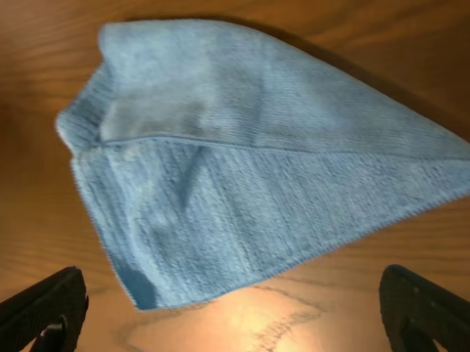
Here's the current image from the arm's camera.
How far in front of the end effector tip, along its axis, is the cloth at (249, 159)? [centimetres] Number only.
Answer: 14.8
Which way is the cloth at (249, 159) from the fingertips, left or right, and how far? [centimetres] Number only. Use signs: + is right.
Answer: +1.5
